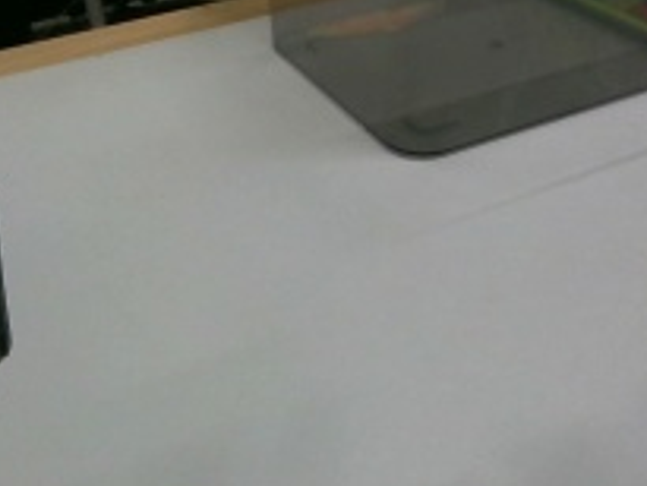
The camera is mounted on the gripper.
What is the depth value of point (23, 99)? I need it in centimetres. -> 37.1 centimetres.
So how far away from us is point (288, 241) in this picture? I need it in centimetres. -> 27.1 centimetres.
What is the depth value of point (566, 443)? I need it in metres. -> 0.201 metres.
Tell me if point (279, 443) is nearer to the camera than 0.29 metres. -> Yes.
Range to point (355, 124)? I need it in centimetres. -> 33.9 centimetres.
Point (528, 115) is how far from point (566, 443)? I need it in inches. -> 6.7 inches.
